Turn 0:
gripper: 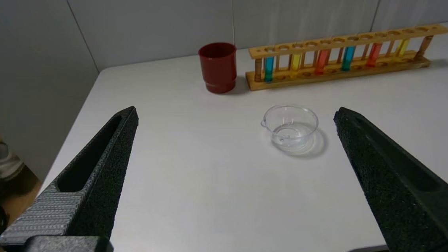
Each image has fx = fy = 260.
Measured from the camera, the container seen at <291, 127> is 18.4in away.
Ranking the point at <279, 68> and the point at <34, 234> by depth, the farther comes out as the point at <279, 68>.
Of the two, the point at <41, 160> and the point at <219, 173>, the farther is the point at <41, 160>.
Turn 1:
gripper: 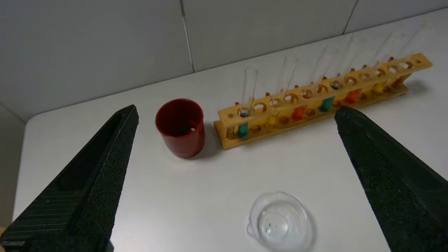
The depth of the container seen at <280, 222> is 16.8in.
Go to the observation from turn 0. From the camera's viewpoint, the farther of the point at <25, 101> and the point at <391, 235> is the point at <25, 101>.
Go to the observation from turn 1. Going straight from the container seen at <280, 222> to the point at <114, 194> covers 15.1in.
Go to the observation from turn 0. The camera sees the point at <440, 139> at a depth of 16.4in.
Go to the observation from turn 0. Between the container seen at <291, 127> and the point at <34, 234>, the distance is 17.3in.
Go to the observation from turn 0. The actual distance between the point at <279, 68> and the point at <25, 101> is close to 31.2in.
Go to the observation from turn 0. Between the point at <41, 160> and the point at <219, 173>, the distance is 36.6in.
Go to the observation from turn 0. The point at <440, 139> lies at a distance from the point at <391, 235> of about 17.5in.
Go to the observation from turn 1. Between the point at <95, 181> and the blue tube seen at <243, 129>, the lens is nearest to the point at <95, 181>.
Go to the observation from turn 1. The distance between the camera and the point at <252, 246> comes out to 16.1in.
